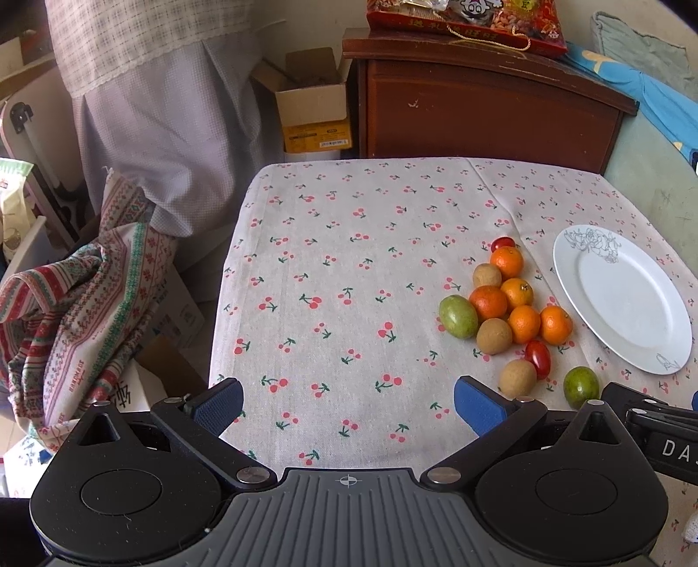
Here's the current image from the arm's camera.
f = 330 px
farther from viewpoint the spot at pixel (155, 428) vs the spot at pixel (433, 230): spot at pixel (433, 230)
direct distance the spot at pixel (574, 210)–the spot at pixel (367, 87) (centimeters): 32
farther from viewpoint the spot at pixel (574, 210) vs the cherry-print cloth at (349, 261): spot at pixel (574, 210)
camera depth of the spot at pixel (161, 90) (centimeters): 35
the spot at pixel (367, 87) depth value (centimeters): 37
the spot at pixel (278, 142) depth from viewpoint (centimeters): 56
